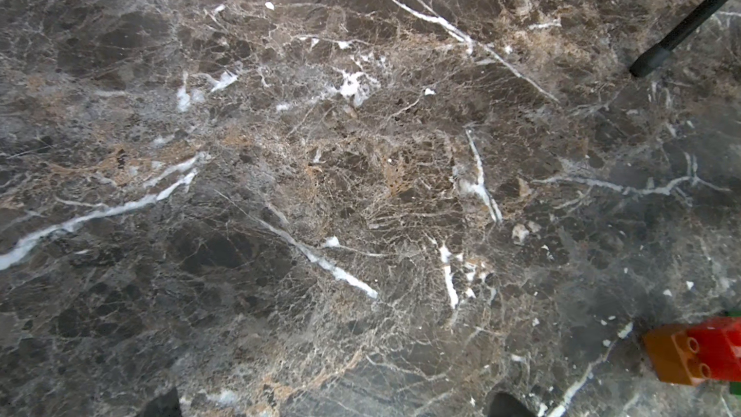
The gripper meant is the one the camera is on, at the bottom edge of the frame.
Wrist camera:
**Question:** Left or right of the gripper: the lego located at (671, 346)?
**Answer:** right

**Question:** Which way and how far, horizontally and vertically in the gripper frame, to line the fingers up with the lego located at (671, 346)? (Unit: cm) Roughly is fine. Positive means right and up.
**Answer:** (24, -9)

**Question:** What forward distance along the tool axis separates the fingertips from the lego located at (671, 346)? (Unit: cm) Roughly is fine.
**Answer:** 10

